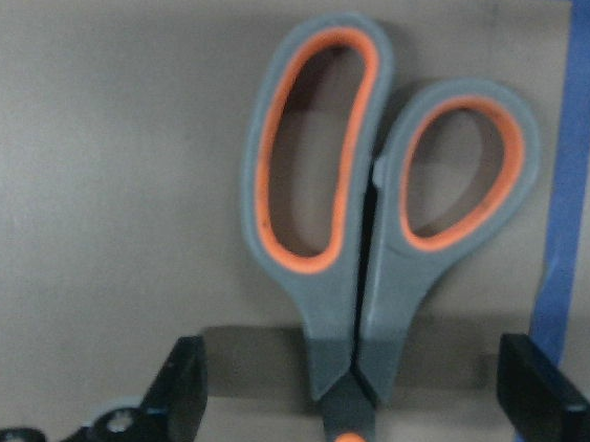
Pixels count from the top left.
- In three-dimensional space, how far apart are the small scissors near column 377, row 247 and the spot at pixel column 564, row 64?
- roughly 7.7 cm
- How far does the spot at pixel column 42, row 390 lie from the point of view of this shot?
- roughly 15.6 cm
- Where along the depth axis is the small scissors near column 377, row 247, counting from the camera?
- roughly 14.1 cm
- please estimate depth for the spot at pixel column 290, row 348
- roughly 15.3 cm
